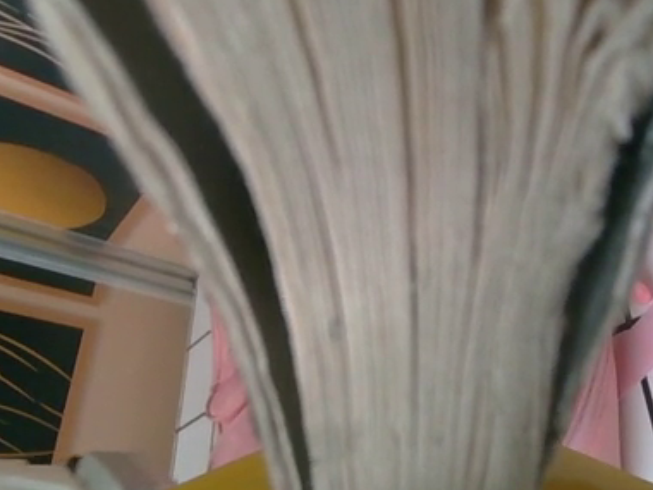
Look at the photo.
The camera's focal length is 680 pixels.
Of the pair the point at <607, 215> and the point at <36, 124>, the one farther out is the point at <36, 124>.
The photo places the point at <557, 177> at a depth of 5.1 centimetres.
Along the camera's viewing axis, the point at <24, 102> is 70.0 centimetres out.
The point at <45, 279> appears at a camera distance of 89.4 centimetres.
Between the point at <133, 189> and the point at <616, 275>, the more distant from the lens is the point at <133, 189>.
